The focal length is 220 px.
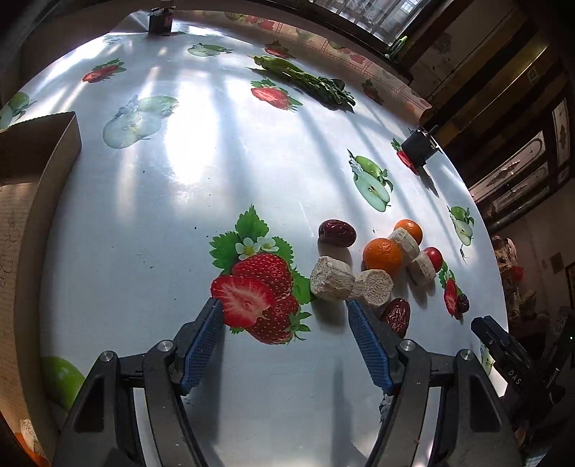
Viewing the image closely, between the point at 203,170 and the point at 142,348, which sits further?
the point at 203,170

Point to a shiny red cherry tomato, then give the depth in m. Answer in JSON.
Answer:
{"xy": [434, 258], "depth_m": 0.206}

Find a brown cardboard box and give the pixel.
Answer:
(40, 151)

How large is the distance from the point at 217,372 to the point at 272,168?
164 millimetres

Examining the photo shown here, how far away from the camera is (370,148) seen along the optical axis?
0.295 meters

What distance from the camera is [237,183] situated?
167 mm

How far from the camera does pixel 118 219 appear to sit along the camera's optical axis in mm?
116

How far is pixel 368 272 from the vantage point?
15.4 centimetres

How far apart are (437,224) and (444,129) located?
3.912ft

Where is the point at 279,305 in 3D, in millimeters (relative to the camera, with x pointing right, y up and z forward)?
(-4, -41, 141)

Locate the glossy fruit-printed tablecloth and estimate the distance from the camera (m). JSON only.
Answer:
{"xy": [201, 151], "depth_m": 0.166}

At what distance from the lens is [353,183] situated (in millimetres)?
231

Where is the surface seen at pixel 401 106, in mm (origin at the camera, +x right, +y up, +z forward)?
(342, 403, 498)

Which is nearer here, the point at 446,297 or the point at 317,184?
the point at 317,184

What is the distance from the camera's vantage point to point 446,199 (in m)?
0.367

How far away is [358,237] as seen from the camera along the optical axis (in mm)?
198

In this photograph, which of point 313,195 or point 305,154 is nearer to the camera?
point 313,195

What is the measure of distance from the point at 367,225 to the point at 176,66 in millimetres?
334

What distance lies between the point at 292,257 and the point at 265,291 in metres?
0.034

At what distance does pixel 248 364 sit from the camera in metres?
0.116
